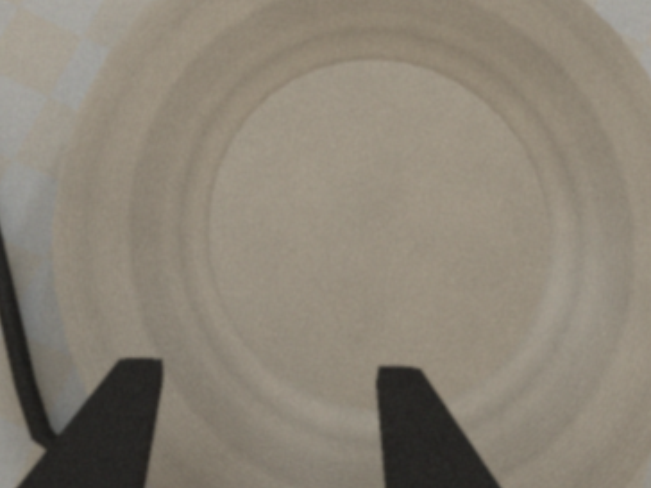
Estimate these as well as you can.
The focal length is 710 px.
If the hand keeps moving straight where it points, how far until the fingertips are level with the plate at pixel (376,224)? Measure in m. 0.063 metres
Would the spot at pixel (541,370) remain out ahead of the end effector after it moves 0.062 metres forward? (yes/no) No
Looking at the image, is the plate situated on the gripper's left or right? Right
